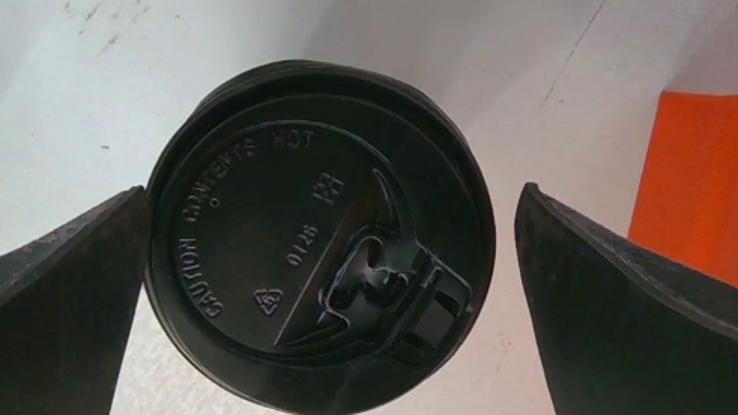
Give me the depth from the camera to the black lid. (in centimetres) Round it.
15 cm

